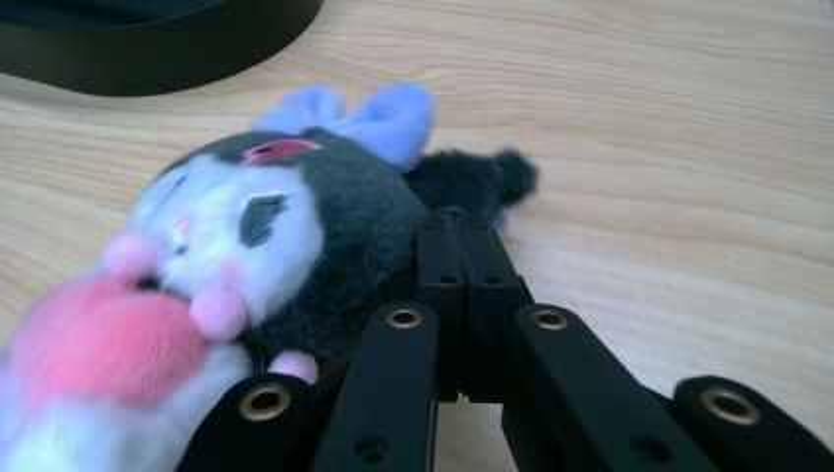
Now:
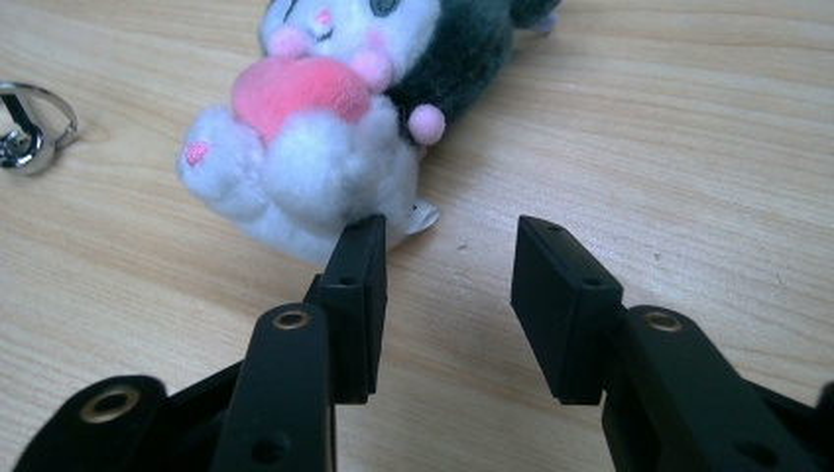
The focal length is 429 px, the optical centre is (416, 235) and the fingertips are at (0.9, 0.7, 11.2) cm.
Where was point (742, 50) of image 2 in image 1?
[694, 244]
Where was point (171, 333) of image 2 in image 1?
out of view
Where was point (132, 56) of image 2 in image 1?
[16, 211]
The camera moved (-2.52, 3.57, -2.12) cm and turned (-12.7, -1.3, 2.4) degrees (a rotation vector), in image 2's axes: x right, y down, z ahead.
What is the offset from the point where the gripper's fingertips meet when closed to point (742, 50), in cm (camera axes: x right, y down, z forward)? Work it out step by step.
In image 1: (694, 244)
Lens distortion: small
Corrected for the turn = (694, 244) rotated by (12.7, 1.3, -2.4) degrees = (713, 135)
Shift in y = 135 − 50 = 85 px
Pixels from centre = 135 − 235 = -100 px
Depth = (focal length × move down − pixels from centre × move ahead) ÷ shift = (429 × 3.57 − (-100) × (-2.12)) ÷ 85 = (1531.53 − 212) ÷ 85 = 1319.53 ÷ 85 = 15.5 cm
Right of the camera ≈ 11.9 cm
Down from the camera ≈ -6.8 cm
From the fingertips = (right, down, depth) − fingertips = (11.9, -6.8, 15.5) − (0.9, 0.7, 11.2) = (11.0, -7.5, 4.3) cm
Between the fingers? no
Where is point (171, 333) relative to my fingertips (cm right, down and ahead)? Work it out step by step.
In image 1: out of view, so can't triangulate
Depth by eye ≈ 12.7 cm
Right of the camera = (x − centre x) × depth ÷ focal length = (171 − 416) × 12.7 ÷ 429 = -7.3 cm
Down from the camera = (y − centre y) × depth ÷ focal length = (333 − 235) × 12.7 ÷ 429 = 2.9 cm
From the fingertips = (right, down, depth) − fingertips = (-7.3, 2.9, 12.7) − (0.9, 0.7, 11.2) = (-8.2, 2.2, 1.5) cm
Between the fingers? no
